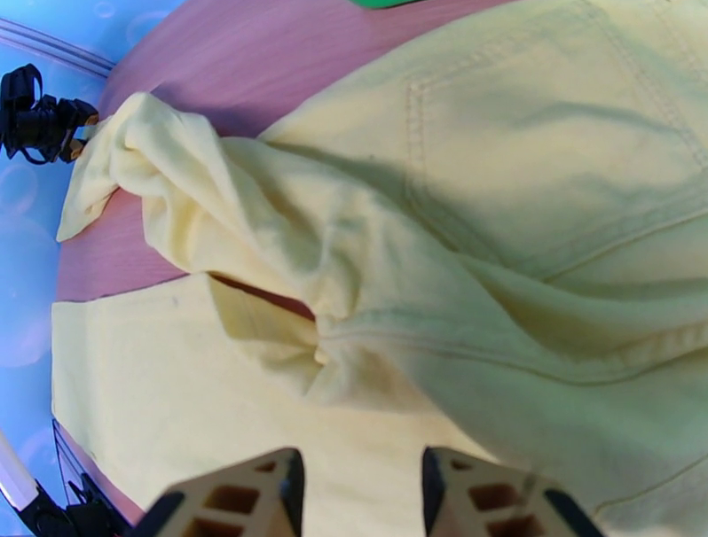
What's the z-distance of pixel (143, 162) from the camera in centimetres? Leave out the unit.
26.3
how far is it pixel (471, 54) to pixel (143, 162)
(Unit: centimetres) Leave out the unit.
25.7
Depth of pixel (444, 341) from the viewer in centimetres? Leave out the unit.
11.7
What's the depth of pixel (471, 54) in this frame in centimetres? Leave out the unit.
16.0
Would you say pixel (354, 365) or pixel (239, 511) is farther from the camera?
pixel (354, 365)
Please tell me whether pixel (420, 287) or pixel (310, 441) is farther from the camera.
pixel (310, 441)
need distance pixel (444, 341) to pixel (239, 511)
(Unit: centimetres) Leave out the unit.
8.1
